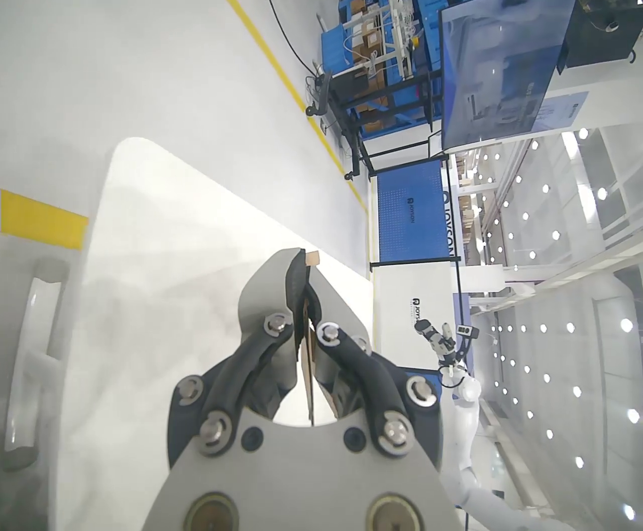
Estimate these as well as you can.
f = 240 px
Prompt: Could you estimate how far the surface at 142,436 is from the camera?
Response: 20cm

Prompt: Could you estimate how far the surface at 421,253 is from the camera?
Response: 333cm

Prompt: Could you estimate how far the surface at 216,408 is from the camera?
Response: 6cm

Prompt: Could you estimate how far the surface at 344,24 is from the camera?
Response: 238cm

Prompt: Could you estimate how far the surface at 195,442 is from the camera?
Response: 6cm

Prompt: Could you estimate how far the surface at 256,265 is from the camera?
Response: 36cm

